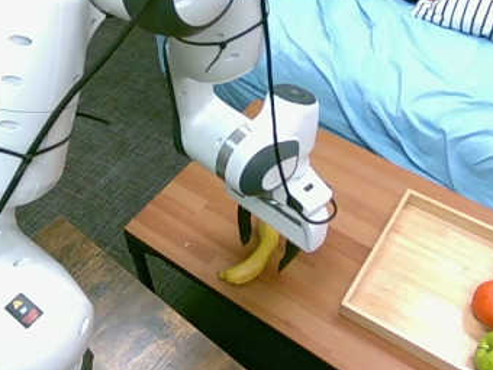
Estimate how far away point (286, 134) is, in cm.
81.4
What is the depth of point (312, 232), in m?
0.901
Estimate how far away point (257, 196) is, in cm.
97.0
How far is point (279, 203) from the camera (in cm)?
94.1
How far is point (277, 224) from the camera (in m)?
0.958
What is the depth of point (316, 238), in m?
0.916
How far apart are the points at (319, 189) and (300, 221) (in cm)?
6.1
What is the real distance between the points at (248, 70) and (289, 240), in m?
0.408
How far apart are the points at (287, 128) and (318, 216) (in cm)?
17.0
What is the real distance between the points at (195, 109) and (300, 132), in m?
0.156
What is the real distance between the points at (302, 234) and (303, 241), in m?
0.013
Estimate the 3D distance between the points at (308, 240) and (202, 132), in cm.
25.1
